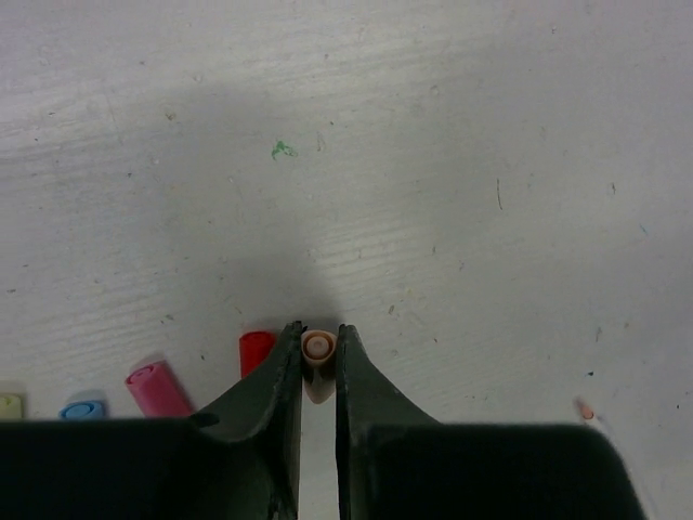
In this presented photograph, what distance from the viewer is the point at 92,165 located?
121 mm

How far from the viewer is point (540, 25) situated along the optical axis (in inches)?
5.57

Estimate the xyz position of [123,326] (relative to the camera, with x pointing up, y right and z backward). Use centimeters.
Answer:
(-2.1, -7.5, -13.6)

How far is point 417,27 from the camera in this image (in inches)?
5.20

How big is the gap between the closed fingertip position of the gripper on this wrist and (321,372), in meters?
0.020

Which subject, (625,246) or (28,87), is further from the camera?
(625,246)

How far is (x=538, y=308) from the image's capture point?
17.6cm

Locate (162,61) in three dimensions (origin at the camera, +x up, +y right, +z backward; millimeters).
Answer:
(57, -54, -118)

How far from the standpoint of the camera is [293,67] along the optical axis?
4.99 inches

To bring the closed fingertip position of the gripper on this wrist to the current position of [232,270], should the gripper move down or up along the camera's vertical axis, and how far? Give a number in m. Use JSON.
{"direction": "up", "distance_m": 0.022}

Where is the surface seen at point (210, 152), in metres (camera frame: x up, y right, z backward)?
(0.034, -0.043, -0.128)

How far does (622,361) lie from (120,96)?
22.8 centimetres

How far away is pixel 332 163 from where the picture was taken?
0.138 metres

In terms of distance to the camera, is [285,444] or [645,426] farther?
[645,426]

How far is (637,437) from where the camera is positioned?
21.5cm

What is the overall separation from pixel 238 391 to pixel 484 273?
108 mm

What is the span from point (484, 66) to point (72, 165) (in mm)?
132

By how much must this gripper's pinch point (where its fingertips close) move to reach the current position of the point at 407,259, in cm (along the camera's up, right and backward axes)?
(2.6, 2.8, -0.6)

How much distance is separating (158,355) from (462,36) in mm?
146

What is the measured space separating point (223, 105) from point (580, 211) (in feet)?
0.454

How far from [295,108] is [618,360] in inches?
7.19

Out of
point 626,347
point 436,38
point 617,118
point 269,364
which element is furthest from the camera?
point 626,347

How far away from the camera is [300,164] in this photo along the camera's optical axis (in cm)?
13.5

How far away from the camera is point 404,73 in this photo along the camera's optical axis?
13.5 cm

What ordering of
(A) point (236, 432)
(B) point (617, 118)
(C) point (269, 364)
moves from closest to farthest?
1. (A) point (236, 432)
2. (C) point (269, 364)
3. (B) point (617, 118)

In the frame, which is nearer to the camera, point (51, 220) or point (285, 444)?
point (285, 444)

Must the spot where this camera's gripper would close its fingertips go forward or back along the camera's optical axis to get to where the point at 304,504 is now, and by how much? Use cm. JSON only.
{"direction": "forward", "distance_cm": 2.8}
